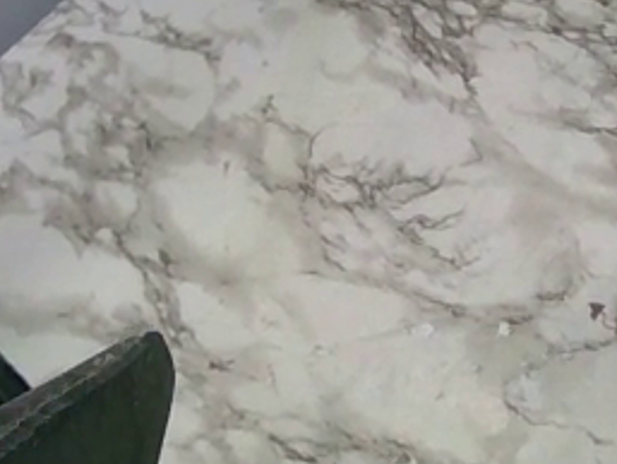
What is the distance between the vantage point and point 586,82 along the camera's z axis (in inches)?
20.11

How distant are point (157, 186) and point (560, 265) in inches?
10.54

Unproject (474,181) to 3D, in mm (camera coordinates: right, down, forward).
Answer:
(90, -27, 506)

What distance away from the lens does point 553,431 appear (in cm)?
41.0

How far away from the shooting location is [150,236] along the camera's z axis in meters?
0.585

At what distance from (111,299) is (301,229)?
0.119 m

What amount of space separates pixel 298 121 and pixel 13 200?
203mm

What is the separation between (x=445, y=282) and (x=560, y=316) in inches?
2.56

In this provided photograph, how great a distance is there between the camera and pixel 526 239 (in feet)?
1.544

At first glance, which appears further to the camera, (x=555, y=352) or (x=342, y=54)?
(x=342, y=54)

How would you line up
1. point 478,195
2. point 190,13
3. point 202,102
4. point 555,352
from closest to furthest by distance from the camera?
point 555,352
point 478,195
point 202,102
point 190,13

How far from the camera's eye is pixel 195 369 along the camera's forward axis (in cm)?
51.5

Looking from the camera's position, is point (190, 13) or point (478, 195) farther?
point (190, 13)

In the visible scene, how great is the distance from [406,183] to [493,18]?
127 millimetres

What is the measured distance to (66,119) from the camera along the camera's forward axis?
683mm

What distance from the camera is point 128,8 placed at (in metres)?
0.730

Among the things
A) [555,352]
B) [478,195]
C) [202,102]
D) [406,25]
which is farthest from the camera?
[202,102]

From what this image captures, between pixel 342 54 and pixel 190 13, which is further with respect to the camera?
pixel 190 13

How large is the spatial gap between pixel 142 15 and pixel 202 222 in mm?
216

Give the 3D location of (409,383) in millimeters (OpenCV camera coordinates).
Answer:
(49, 73, 455)

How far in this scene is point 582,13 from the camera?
0.540 metres

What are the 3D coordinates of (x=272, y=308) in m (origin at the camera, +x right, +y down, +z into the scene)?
(-0.018, 0.041, 0.516)

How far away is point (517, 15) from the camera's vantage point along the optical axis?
0.562 meters
